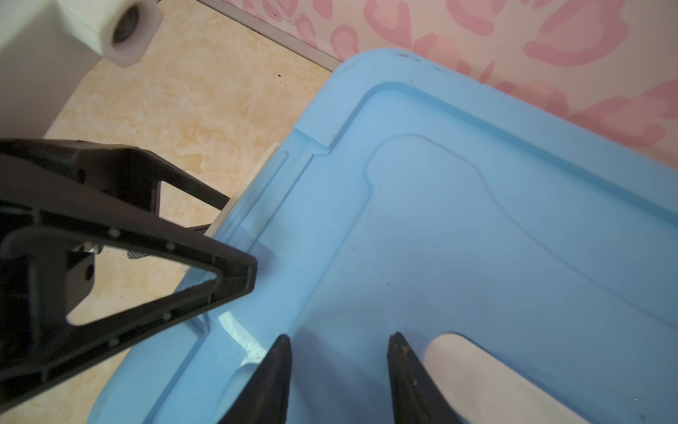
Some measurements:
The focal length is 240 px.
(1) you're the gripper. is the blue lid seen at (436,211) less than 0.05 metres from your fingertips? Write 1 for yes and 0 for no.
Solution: 0
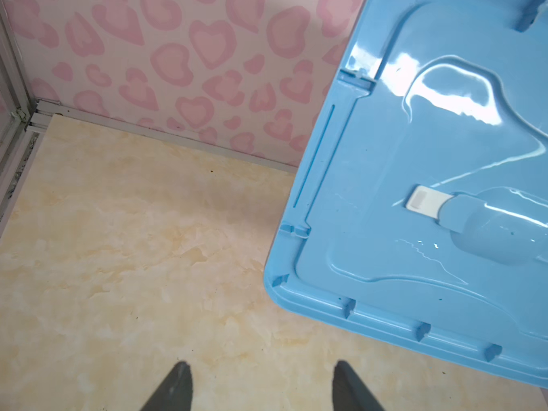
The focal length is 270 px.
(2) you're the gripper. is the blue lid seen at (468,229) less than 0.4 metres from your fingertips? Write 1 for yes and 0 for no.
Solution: 1
